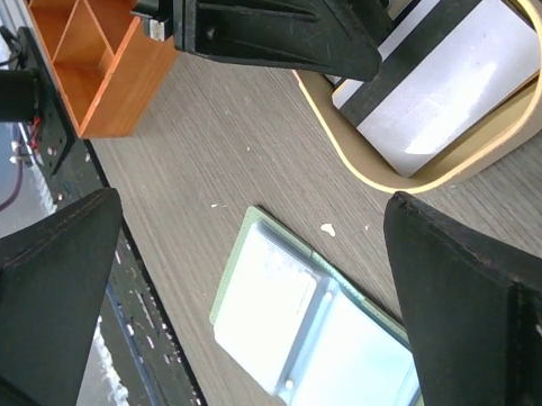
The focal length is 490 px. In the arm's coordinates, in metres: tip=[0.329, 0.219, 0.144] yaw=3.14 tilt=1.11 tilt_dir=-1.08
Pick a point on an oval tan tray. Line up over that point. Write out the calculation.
Oval tan tray: at (531, 108)
Where the gripper would land: (432, 184)
Offset right in the picture ≈ 0.057 m
Offset up in the picture ≈ 0.031 m
Picture right, in the arm's axes = (cos(yaw), sin(yaw)) = (cos(3.14), sin(3.14)) = (-1.000, 0.002)
Picture up, in the arm's axes = (-sin(yaw), cos(yaw)) = (-0.002, -1.000)
Move = offset right × picture right + offset up × picture up = 0.057 × (-1.000, 0.002) + 0.031 × (-0.002, -1.000) = (-0.057, -0.031) m
New position = tip + move = (0.329, 0.219) + (-0.057, -0.031) = (0.272, 0.188) m
Distance to move = √((-0.057)² + (-0.031)²) = 0.065 m
Lined up before the move (within 0.02 m)? 0.065 ≥ 0.02, so no
